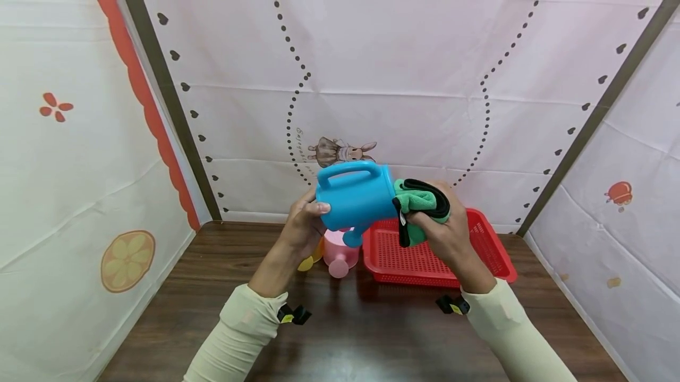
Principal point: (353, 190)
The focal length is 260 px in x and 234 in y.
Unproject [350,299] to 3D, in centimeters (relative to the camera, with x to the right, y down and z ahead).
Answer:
(-0.8, 28.9, 61.8)

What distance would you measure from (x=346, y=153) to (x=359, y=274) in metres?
0.345

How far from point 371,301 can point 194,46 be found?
70.2cm

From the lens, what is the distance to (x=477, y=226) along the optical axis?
729mm

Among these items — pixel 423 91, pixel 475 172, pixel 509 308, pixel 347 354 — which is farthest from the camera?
pixel 475 172

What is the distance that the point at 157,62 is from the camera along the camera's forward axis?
50.0 centimetres

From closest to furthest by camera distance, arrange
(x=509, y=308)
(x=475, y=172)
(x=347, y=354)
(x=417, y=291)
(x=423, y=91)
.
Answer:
(x=509, y=308) < (x=347, y=354) < (x=423, y=91) < (x=417, y=291) < (x=475, y=172)

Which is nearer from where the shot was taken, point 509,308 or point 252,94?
point 509,308

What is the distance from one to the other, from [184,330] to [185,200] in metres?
0.341

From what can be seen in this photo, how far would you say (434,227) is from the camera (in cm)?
34.4

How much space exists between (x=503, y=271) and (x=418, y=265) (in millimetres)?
197

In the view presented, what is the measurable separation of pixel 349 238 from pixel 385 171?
186 millimetres

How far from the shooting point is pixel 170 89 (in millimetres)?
538

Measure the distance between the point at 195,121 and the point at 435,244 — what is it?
588mm

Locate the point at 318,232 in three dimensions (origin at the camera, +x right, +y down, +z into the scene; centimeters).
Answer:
(-6.2, 8.2, 46.1)

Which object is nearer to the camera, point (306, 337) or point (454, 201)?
point (454, 201)

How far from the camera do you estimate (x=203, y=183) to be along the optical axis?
70.1 cm

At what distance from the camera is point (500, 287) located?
1.189 feet

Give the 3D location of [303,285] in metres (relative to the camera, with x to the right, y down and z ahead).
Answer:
(-0.122, 0.252, 0.625)

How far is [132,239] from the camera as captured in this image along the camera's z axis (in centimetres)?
51.5

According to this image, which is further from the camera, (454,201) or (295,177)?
(295,177)

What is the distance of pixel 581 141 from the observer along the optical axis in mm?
627

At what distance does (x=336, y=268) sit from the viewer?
0.544m
